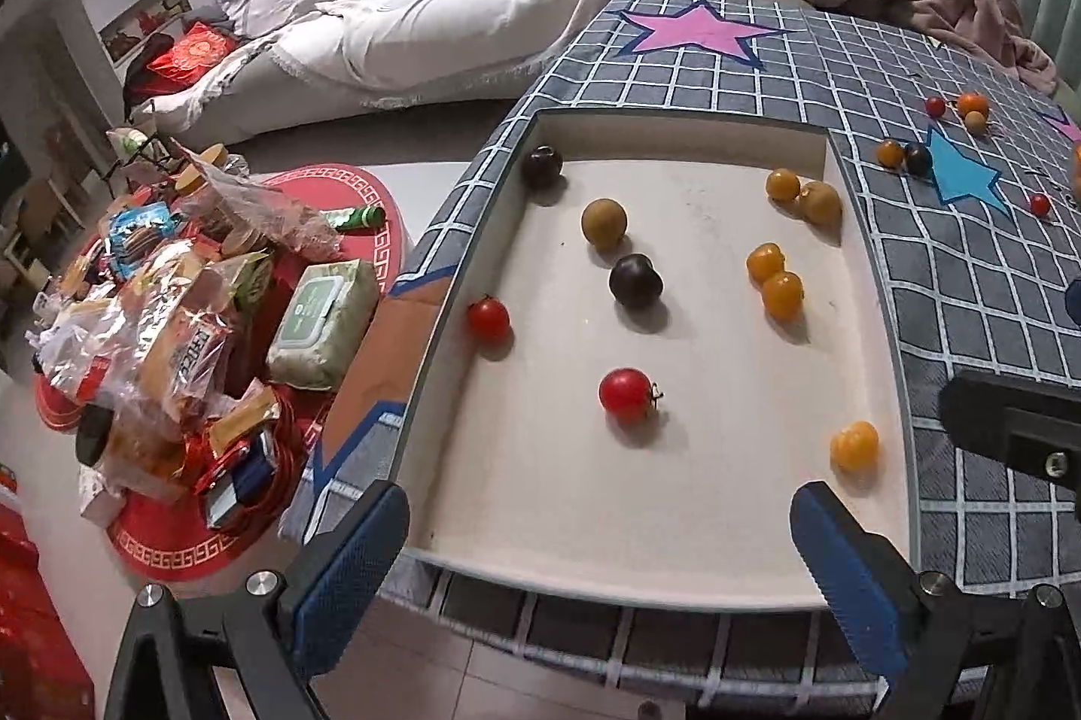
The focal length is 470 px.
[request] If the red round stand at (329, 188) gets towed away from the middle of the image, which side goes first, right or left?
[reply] left
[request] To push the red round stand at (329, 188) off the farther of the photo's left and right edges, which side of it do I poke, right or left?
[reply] left
